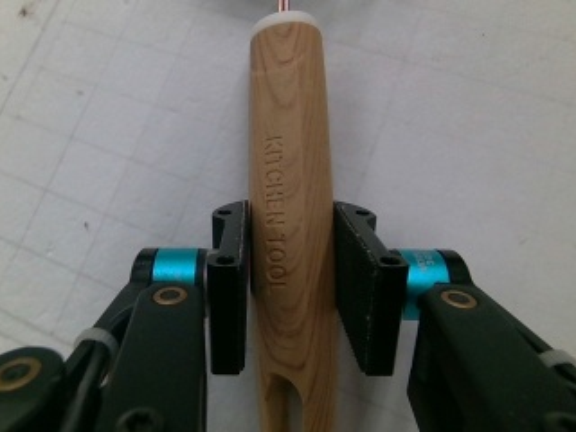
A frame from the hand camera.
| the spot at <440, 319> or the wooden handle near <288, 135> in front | spot at <440, 319> |
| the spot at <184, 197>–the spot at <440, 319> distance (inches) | 3 |
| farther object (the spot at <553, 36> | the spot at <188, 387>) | spot at <553, 36> |
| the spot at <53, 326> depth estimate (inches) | 4 |
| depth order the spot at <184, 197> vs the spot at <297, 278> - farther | spot at <184, 197> |
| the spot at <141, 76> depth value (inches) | 5 |
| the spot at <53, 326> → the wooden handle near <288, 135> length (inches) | 4 |
